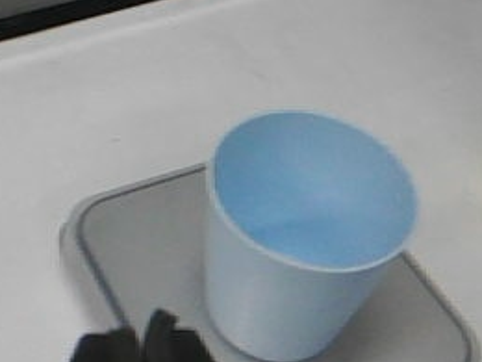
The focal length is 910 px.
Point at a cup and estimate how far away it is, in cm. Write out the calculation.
Location: (310, 214)
Edges: (310, 112), (310, 357)
Apparent size = 357 - 112 = 245 px
Actual size ≈ 9.7 cm
Depth = focal length * actual size / apparent size = 910 * 9.7 / 245 = 36.0 cm
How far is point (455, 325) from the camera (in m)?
0.389
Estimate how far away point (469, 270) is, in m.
0.456
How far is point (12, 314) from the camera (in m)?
0.418
